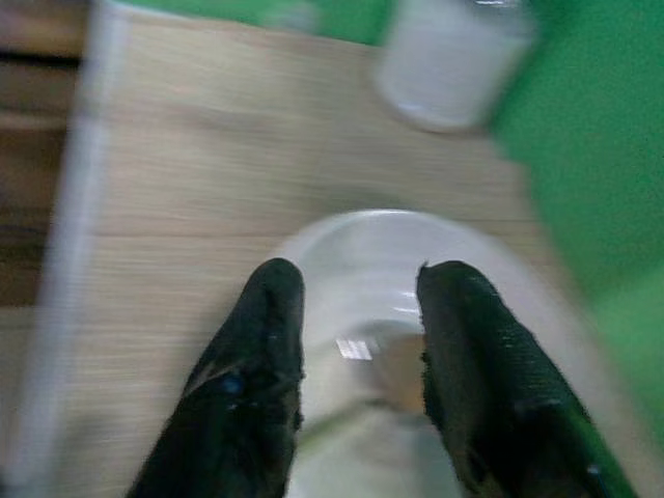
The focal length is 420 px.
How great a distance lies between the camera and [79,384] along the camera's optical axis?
0.659ft

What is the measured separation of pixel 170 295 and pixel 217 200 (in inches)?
2.75

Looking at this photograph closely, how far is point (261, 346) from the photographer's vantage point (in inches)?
2.66

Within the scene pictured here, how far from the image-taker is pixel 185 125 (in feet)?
0.98

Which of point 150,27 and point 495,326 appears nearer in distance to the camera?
point 495,326

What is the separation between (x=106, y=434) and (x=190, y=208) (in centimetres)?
13.2

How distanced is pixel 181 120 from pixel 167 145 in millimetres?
26

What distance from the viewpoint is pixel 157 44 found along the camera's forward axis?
0.34 m

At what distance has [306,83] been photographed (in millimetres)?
355

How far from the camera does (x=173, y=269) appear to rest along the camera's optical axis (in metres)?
0.24

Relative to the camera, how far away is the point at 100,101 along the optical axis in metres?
0.29

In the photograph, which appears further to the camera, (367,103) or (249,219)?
(367,103)

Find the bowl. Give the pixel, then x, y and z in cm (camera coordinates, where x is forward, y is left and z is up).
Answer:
(342, 250), at (22.0, -0.5, -0.3)

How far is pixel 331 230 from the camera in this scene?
213mm

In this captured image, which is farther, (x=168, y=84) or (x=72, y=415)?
(x=168, y=84)

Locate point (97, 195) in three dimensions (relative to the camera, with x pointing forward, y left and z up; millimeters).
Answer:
(255, 143, 30)

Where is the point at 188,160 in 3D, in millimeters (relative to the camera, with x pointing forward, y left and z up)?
(282, 97, 57)

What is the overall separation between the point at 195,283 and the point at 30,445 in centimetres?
10.2
